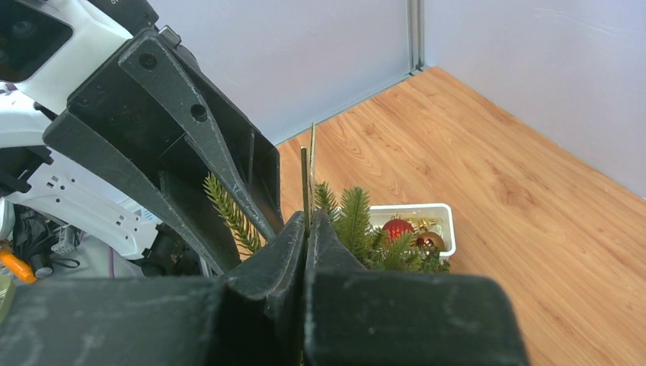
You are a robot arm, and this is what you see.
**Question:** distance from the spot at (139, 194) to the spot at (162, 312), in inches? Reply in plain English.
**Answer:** The distance separating the spot at (139, 194) and the spot at (162, 312) is roughly 6.2 inches.

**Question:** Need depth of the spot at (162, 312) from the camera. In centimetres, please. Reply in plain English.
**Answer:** Measured from the camera, the spot at (162, 312) is 3.2 centimetres away.

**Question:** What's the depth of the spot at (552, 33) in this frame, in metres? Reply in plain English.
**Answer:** The estimated depth of the spot at (552, 33) from the camera is 0.554 metres.

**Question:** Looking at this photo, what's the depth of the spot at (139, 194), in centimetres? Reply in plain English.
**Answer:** The spot at (139, 194) sits 17.0 centimetres from the camera.

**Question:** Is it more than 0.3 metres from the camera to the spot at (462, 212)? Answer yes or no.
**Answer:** yes

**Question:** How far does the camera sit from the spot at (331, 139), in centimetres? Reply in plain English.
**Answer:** The distance between the lens and the spot at (331, 139) is 81.9 centimetres.

